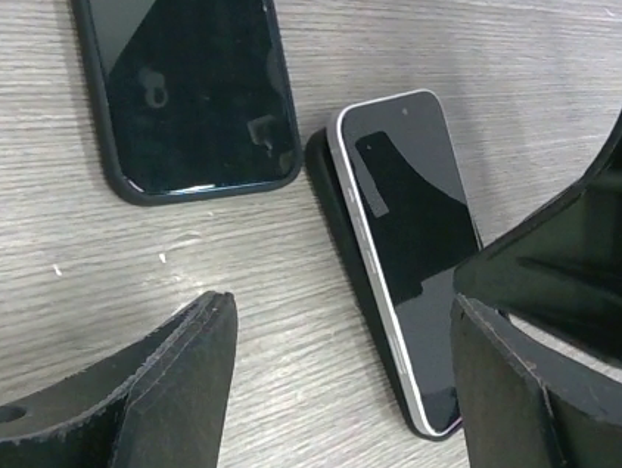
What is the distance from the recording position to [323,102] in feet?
0.843

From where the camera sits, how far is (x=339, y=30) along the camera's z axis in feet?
0.875

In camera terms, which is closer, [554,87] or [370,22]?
[370,22]

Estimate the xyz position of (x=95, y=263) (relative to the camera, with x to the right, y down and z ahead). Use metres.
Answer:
(-0.072, 0.010, 0.198)

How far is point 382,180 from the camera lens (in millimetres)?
250

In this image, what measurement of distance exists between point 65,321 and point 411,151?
15.8 cm

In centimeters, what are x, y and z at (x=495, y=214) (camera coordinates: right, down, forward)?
(10.1, -1.0, 31.0)

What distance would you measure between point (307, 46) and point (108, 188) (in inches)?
4.26

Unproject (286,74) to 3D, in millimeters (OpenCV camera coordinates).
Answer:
(-9, -64, 234)

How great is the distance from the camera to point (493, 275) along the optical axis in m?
0.222

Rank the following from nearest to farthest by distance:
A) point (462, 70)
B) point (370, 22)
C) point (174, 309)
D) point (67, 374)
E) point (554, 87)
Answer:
point (67, 374) < point (174, 309) < point (370, 22) < point (462, 70) < point (554, 87)

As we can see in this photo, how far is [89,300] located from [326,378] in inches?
3.89

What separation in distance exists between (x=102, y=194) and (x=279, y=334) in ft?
0.276

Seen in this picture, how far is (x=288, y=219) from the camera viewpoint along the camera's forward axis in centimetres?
24.0

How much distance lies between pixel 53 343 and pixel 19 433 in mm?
132

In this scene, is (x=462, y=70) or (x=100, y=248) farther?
(x=462, y=70)

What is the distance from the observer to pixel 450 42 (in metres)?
0.306

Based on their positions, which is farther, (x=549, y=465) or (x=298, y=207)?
(x=298, y=207)

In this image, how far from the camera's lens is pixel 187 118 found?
0.211m

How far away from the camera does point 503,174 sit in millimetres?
317

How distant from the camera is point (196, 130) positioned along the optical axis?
0.696ft

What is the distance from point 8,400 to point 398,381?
0.149 m

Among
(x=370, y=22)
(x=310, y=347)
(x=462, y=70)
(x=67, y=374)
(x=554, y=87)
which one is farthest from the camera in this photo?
(x=554, y=87)
